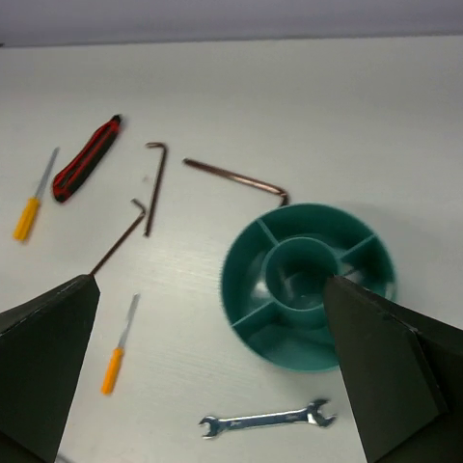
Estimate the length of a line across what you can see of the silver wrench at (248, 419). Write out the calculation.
True span ≈ 12.2 cm
Endpoints: (200, 424), (321, 413)
Span in pixels = √((321 − 200)² + (424 − 413)²) = 121 px
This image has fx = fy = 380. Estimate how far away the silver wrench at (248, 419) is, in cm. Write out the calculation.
Depth = focal length × true span ÷ span in pixels = 380 × 12.2 ÷ 121 = 38.3 cm
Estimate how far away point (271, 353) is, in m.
0.38
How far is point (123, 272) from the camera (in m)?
0.48
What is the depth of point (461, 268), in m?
0.38
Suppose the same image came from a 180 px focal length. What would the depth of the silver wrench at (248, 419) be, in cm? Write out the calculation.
Depth = focal length × true span ÷ span in pixels = 180 × 12.2 ÷ 121 = 18.1 cm
